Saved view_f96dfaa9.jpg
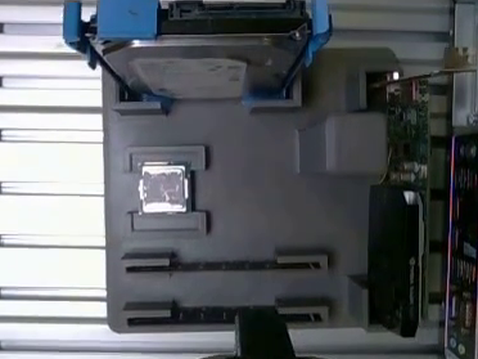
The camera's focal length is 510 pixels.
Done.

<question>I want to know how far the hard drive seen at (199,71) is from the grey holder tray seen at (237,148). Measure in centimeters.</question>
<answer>10.5 centimeters.</answer>
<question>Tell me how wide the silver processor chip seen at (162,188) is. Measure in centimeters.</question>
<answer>3.5 centimeters.</answer>
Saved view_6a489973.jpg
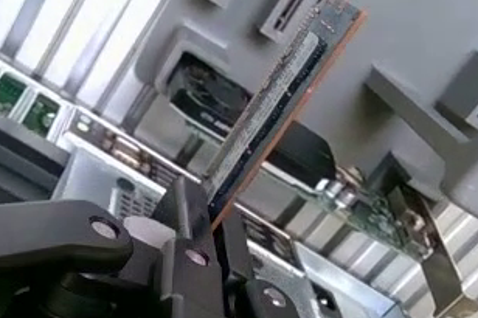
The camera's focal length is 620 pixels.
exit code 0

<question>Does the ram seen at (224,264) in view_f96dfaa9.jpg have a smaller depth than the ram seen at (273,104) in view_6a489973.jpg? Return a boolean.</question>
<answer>False</answer>
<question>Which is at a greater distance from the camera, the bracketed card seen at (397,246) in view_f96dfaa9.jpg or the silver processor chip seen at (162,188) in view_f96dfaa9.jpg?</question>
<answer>The silver processor chip.</answer>
